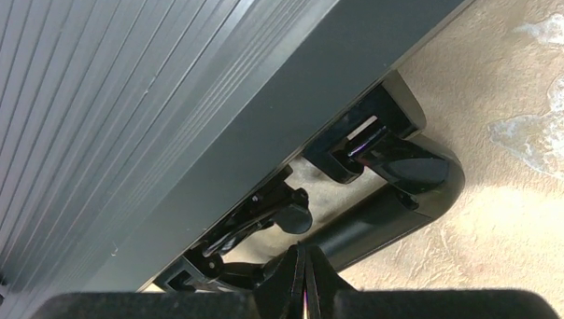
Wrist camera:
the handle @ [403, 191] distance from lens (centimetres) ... 14.2
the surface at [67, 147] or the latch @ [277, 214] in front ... surface at [67, 147]
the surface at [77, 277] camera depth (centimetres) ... 13.3
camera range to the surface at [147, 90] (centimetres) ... 8.4
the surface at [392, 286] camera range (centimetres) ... 19.8
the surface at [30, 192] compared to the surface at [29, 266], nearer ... surface at [30, 192]
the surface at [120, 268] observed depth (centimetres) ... 12.3
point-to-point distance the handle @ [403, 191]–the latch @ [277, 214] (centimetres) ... 5.3
